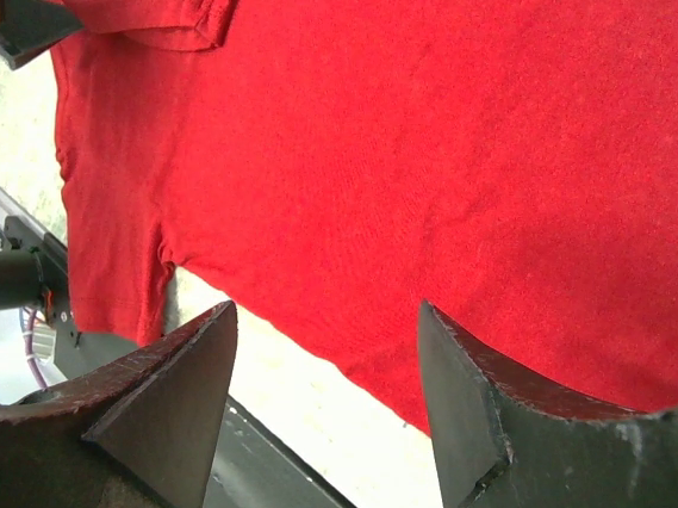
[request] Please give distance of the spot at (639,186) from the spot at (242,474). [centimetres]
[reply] 31.2
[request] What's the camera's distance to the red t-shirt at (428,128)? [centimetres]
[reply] 24.2
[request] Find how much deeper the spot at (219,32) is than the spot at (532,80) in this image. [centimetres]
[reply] 11.2
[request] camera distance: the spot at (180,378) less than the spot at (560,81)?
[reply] Yep.
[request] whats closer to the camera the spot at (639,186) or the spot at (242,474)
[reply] spot at (639,186)
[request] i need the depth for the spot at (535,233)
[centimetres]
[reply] 21.5
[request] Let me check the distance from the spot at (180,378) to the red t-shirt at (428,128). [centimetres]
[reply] 18.8
